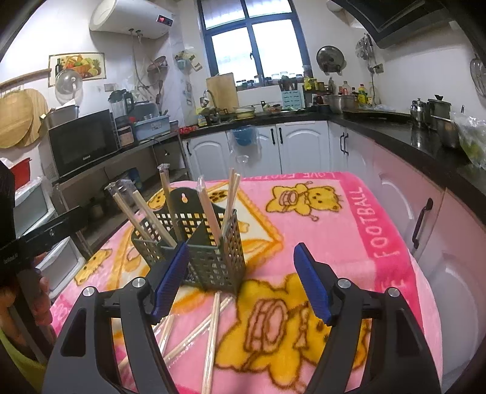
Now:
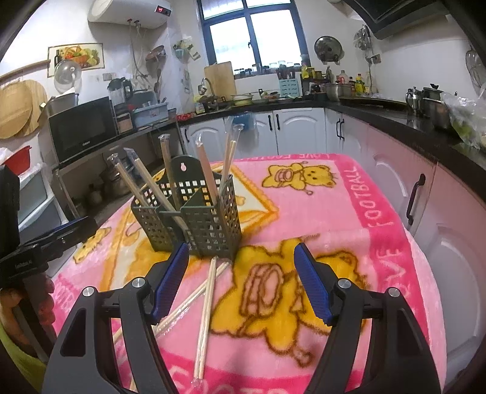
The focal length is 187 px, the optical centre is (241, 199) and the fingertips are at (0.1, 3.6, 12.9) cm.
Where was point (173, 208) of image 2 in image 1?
[175, 242]
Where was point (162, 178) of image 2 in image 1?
[162, 207]
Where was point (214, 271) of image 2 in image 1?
[218, 306]
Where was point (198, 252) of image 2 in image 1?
[202, 285]
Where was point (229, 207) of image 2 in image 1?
[231, 236]
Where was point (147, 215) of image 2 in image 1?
[148, 247]
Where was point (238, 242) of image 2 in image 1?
[242, 274]
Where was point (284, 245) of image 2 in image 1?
[289, 280]
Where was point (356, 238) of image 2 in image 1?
[362, 271]
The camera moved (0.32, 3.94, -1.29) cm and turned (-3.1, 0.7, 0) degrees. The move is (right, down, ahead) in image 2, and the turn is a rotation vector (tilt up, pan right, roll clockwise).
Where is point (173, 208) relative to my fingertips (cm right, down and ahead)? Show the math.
In image 1: (175, 242)
Lens distortion: too large to triangulate
Estimated depth ≈ 29.9 cm
Right of the camera ≈ -11.4 cm
Down from the camera ≈ 1.6 cm
Offset = (right, down, depth) - fingertips = (-11.4, 1.6, 29.9) - (0.1, 3.6, 12.9) = (-11.5, -2.0, 17.0) cm
Is that point where the fingertips would close? no
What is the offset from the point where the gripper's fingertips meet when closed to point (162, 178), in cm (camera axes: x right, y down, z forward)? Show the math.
In image 1: (162, 207)
Lens distortion: too large to triangulate
Estimated depth ≈ 33.5 cm
Right of the camera ≈ -15.2 cm
Down from the camera ≈ -4.0 cm
Offset = (right, down, depth) - fingertips = (-15.2, -4.0, 33.5) - (0.1, 3.6, 12.9) = (-15.3, -7.6, 20.6) cm
Is that point where the fingertips would close? no
